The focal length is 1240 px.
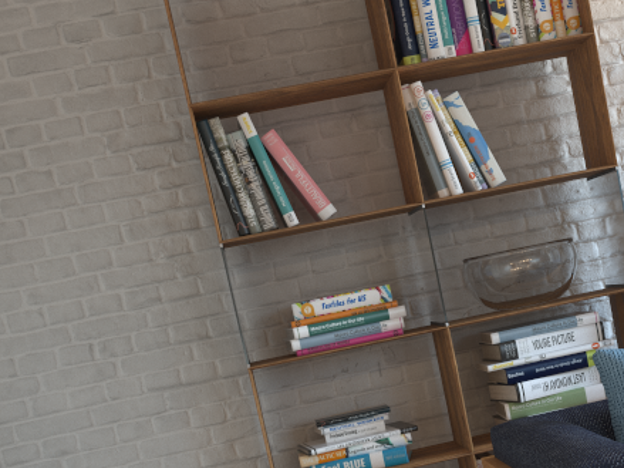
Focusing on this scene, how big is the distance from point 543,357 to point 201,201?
4.26 feet

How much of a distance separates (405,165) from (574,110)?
731mm

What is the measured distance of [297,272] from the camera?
14.6 ft

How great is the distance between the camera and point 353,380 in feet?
14.5

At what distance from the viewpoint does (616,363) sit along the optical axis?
3359 mm

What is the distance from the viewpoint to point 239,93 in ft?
14.6

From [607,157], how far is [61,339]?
1.95 meters

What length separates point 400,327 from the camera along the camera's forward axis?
4116 millimetres

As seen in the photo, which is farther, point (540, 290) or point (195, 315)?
point (195, 315)

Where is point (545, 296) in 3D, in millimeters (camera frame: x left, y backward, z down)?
(-777, -4134, 202)

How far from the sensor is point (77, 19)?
445cm

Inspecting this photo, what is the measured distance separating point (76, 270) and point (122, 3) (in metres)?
0.90

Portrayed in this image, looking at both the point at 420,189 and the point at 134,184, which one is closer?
the point at 420,189

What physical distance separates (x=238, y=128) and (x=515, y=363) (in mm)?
1253

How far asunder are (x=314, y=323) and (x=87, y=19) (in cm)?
128

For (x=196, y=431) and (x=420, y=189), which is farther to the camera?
(x=196, y=431)

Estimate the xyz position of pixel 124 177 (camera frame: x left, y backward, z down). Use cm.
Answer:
(63, -443, -18)

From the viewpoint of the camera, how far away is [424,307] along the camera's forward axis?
4452mm

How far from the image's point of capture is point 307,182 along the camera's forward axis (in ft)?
13.6

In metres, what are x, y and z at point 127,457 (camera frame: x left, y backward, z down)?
(0.65, -4.37, 0.78)

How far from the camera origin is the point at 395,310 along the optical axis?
4108 mm
